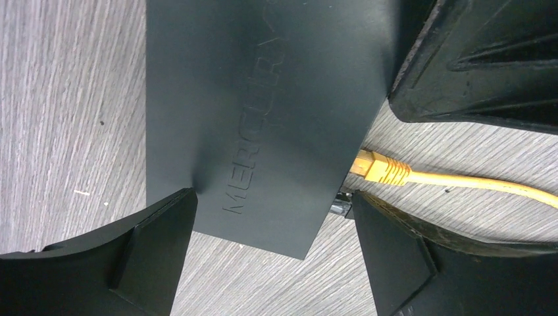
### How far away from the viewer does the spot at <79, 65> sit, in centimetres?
Approximately 14.7 centimetres.

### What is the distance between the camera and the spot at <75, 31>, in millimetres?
Around 138 millimetres.

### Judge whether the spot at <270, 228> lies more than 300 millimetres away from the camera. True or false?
False

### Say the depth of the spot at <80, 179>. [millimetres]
Close to 192 millimetres.

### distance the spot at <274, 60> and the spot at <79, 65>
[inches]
My estimate is 4.3 inches.

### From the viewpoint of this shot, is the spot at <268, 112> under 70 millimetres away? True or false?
False

